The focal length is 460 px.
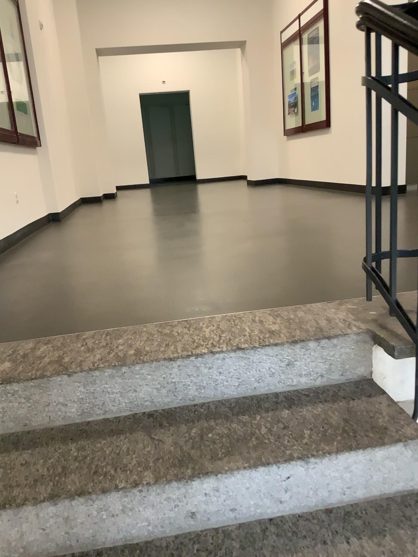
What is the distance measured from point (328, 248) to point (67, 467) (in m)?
1.89

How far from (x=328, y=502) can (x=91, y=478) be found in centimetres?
59

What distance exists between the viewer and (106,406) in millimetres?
1342

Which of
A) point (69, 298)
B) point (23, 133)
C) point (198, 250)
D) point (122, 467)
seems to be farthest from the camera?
point (23, 133)

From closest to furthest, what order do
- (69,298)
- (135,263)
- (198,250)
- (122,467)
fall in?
(122,467) → (69,298) → (135,263) → (198,250)

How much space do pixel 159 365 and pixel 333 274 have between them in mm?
1032

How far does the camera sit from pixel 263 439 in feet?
3.86

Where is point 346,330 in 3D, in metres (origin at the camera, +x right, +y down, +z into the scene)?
(0.43, 0.18, 1.44)

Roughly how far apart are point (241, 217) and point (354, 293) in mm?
2382

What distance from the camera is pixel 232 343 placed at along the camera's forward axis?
139 centimetres

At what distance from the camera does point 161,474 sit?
1.09m

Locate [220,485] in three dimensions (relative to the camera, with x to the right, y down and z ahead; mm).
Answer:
(28, 511, 1105)

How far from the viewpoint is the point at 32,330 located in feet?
5.38

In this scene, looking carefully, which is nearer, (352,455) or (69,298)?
(352,455)

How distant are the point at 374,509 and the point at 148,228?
305 centimetres

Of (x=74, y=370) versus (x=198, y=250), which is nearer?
(x=74, y=370)

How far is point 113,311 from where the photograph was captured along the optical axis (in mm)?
1777

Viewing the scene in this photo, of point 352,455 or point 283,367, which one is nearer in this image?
point 352,455

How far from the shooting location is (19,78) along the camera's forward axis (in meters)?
3.91

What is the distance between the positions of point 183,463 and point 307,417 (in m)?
0.37

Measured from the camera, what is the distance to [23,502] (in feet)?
3.43

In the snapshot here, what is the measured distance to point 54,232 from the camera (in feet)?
13.7

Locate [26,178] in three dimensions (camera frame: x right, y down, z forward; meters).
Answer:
(-1.60, -0.83, 4.05)
